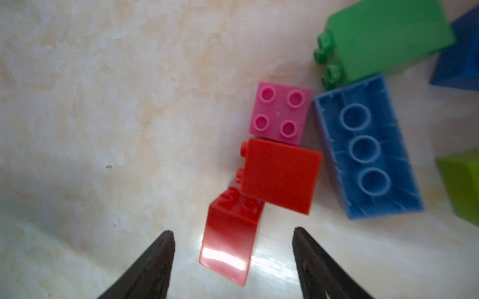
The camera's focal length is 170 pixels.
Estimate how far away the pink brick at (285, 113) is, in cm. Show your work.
Physical size ≈ 3.1 cm
Edges: (253, 106), (306, 118)
Size in the image = √((306 − 253)² + (118 − 106)²) = 54 px
Depth = focal length × physical size / size in the image = 170 × 3.1 / 54 = 9.8 cm
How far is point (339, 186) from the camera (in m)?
0.090
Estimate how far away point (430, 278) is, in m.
0.096
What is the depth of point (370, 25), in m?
0.075
